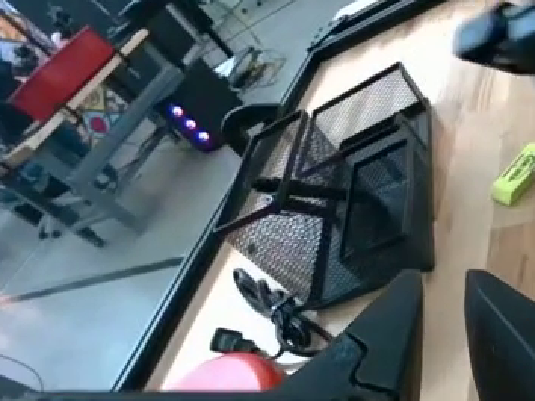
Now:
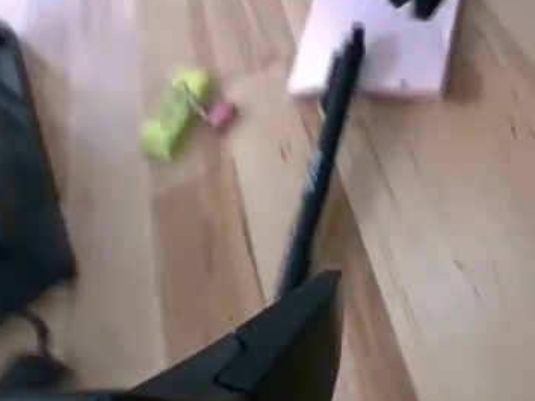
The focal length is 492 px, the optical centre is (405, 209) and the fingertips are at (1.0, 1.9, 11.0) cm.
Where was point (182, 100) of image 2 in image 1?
[528, 166]
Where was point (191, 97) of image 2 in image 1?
out of view
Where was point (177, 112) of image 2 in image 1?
[522, 174]
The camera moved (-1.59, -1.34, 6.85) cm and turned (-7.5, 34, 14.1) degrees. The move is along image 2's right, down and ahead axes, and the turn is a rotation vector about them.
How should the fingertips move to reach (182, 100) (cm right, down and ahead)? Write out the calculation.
In image 1: (528, 166)
Lens distortion: small, but the point shifts too little to triangulate reliably
Depth by eye ≈ 24.3 cm
Right of the camera = (x - centre x) * depth / focal length = (182 - 405) * 24.3 / 492 = -11.0 cm
Down from the camera = (y - centre y) * depth / focal length = (100 - 209) * 24.3 / 492 = -5.4 cm
From the fingertips = (right, down, depth) - fingertips = (-11.0, -5.4, 24.3) - (1.0, 1.9, 11.0) = (-12.0, -7.3, 13.3) cm
Between the fingers? no
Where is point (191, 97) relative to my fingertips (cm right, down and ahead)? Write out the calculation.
In image 1: out of view, so can't triangulate
Depth by eye ≈ 24.3 cm
Right of the camera = (x - centre x) * depth / focal length = (191 - 405) * 24.3 / 492 = -10.6 cm
Down from the camera = (y - centre y) * depth / focal length = (97 - 209) * 24.3 / 492 = -5.5 cm
From the fingertips = (right, down, depth) - fingertips = (-10.6, -5.5, 24.3) - (1.0, 1.9, 11.0) = (-11.6, -7.4, 13.3) cm
Between the fingers? no
